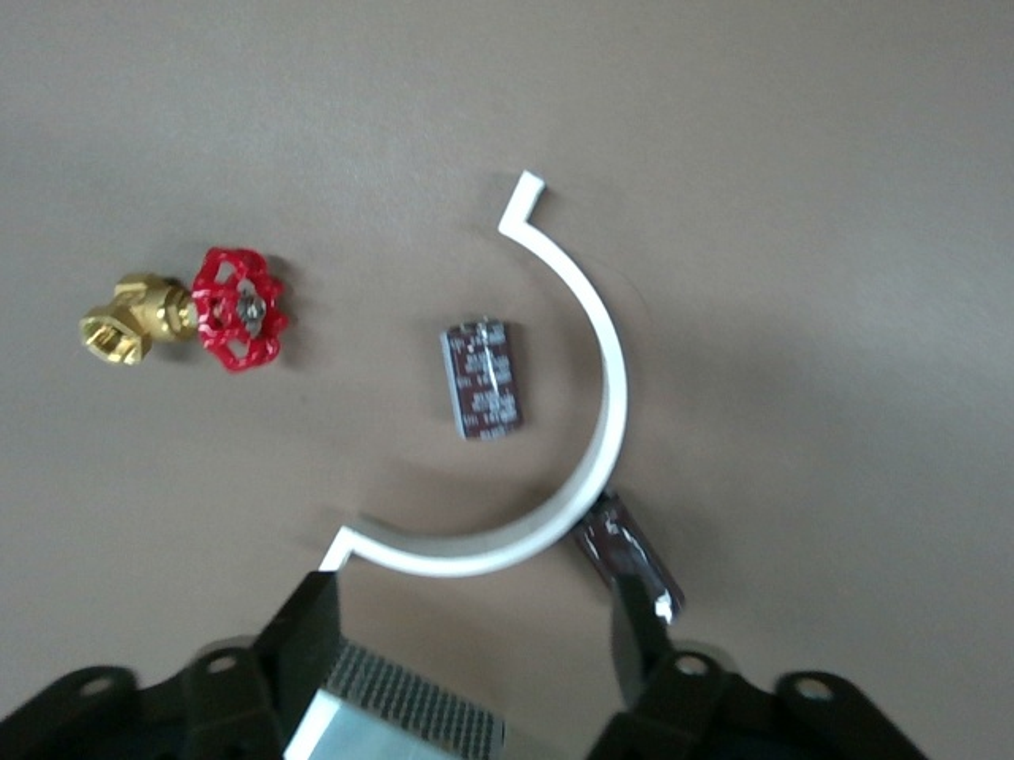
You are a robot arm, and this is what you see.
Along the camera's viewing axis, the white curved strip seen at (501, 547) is 27.5 centimetres out.
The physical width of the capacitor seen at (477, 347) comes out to 2.7 centimetres.
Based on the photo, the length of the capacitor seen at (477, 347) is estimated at 5.0 centimetres.
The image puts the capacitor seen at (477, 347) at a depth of 25.9 centimetres.
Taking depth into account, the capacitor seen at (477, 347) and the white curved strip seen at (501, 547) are 9.0 centimetres apart.
